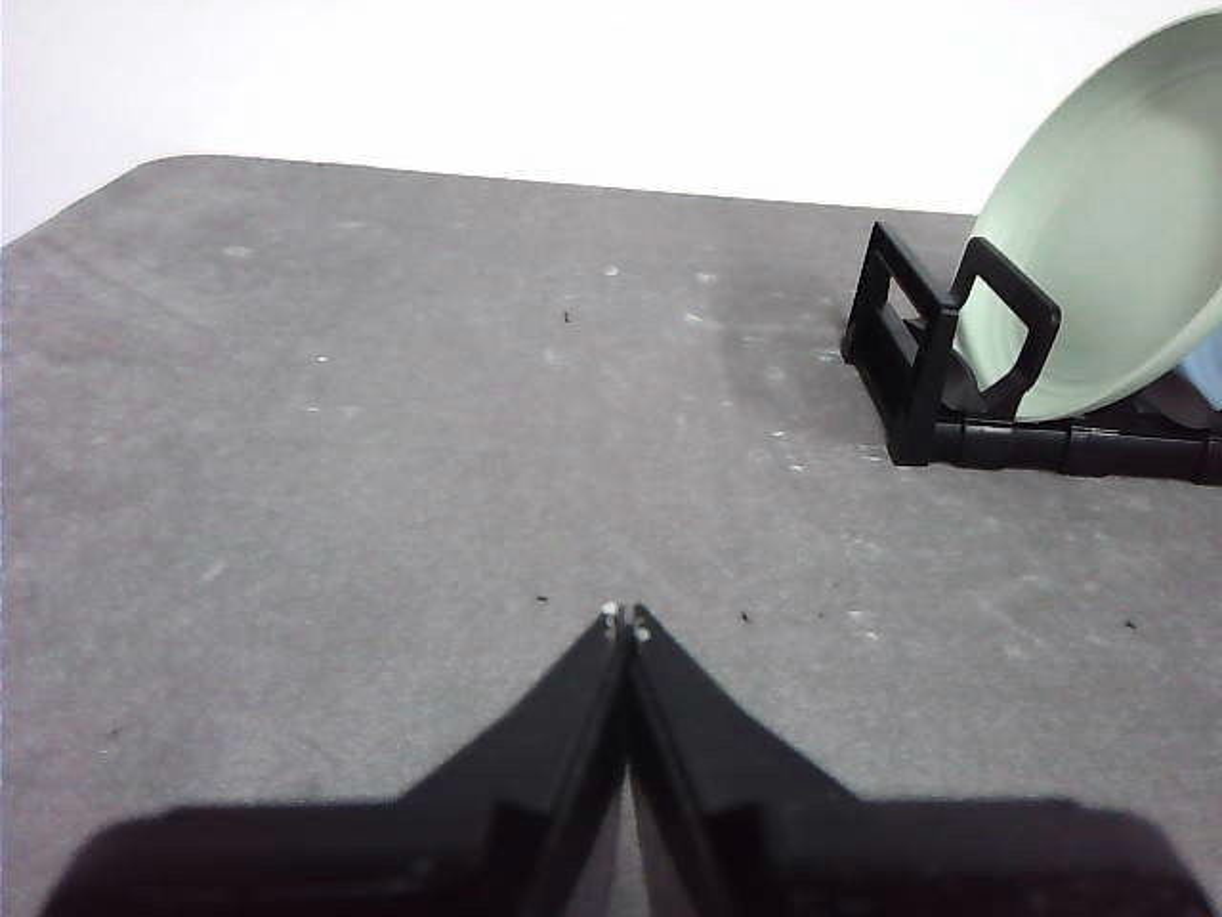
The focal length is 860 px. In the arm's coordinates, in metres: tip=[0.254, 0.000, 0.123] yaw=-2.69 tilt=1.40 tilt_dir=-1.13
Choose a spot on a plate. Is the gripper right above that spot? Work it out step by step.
Plate: at (1104, 209)
Going straight down, the gripper lands: below the image
Error right in the image: about 0.243 m
Error up in the image: about 0.342 m
Image right, in the arm's axes = (cos(yaw), sin(yaw)) = (cos(-2.69), sin(-2.69)) = (-0.900, -0.436)
Image up, in the arm's axes = (-sin(yaw), cos(yaw)) = (0.436, -0.900)
Move = error right * image right + error up * image up = 0.243 * (-0.900, -0.436) + 0.342 * (0.436, -0.900) = (-0.070, -0.414) m
Goal = tip + move = (0.254, 0.000) + (-0.070, -0.414) = (0.184, -0.414) m
Length of the move = sqrt((-0.070)^2 + (-0.414)^2) = 0.420 m
Lined up (within 0.02 m)? 0.420 >= 0.02, so no
